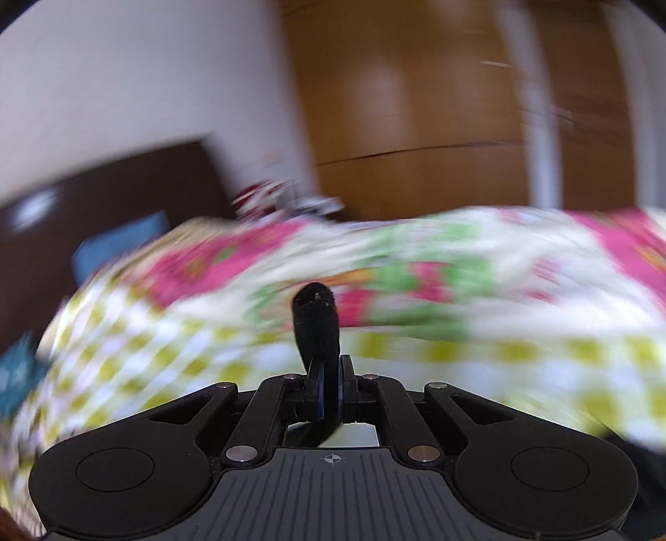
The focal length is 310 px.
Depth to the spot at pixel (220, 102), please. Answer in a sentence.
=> In camera coordinates, the spot at pixel (220, 102) has a depth of 1.52 m.
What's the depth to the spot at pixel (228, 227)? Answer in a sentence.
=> The distance from the camera to the spot at pixel (228, 227) is 1.28 m.
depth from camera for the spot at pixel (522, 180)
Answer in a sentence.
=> From the lens, the spot at pixel (522, 180) is about 1.66 m away.
